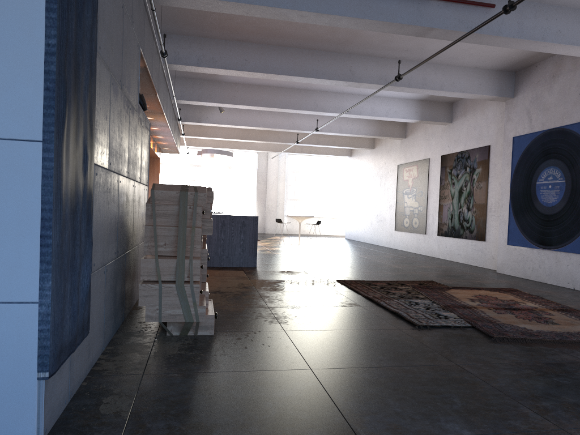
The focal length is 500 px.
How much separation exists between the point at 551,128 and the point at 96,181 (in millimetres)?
7921

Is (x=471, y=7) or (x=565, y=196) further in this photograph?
(x=565, y=196)

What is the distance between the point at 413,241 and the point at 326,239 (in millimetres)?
6004

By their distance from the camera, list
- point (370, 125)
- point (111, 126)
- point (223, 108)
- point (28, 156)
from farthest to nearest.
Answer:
point (370, 125) → point (223, 108) → point (111, 126) → point (28, 156)

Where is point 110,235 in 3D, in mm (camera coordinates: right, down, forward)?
(-1530, 52, 3813)

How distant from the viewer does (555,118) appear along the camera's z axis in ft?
28.4

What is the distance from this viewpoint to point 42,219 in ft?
7.17

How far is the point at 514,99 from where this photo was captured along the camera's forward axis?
9.81 meters

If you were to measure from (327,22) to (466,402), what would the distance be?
4976 mm

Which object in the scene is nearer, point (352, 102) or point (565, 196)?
point (565, 196)

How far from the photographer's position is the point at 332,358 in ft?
12.3

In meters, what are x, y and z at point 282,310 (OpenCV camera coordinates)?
(-0.31, 0.89, 5.44)

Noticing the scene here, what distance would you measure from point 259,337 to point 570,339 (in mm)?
2805

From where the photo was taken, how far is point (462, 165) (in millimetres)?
12114

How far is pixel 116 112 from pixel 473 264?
936 cm

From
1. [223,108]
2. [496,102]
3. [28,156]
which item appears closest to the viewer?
[28,156]

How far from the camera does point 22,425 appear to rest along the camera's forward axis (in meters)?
2.20

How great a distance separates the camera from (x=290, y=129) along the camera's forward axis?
14.7 meters

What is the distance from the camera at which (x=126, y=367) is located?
10.9 ft

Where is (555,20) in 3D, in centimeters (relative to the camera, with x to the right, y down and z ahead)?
(327, -278, 671)

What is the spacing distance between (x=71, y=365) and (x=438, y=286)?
5.95 meters

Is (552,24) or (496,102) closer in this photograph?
(552,24)

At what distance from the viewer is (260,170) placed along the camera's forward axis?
23.1 metres
